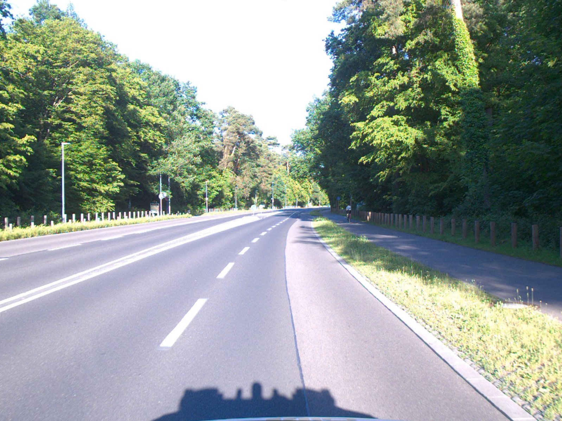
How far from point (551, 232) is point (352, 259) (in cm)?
615

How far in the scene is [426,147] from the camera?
36.8 m

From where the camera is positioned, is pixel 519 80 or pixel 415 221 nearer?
pixel 519 80

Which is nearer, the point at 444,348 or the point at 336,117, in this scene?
the point at 444,348

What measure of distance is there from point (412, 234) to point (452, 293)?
59.5ft

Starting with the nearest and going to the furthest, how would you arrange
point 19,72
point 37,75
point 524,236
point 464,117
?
point 524,236 → point 464,117 → point 19,72 → point 37,75

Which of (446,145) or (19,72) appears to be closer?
(446,145)

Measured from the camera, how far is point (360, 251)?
17140 mm

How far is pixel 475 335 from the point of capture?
6720 millimetres

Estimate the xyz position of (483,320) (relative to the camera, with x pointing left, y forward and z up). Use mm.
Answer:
(-2606, 7304, -1345)

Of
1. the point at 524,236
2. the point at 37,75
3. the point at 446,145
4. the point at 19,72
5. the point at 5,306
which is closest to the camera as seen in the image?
the point at 5,306

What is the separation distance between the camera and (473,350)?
241 inches

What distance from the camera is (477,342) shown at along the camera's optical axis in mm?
6390

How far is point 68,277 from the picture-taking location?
11.4m

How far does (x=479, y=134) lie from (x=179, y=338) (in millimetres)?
24460

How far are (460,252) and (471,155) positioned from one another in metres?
11.8

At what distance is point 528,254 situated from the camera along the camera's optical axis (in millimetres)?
15831

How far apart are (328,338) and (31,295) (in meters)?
5.32

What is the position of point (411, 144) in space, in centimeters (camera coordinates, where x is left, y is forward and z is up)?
(-830, 3598, 402)

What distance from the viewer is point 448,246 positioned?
2002 cm

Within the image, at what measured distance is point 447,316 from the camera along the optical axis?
786 cm

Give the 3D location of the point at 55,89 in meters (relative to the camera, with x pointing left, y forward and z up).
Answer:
(18.80, 47.30, 9.63)

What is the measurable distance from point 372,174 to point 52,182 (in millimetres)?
24231
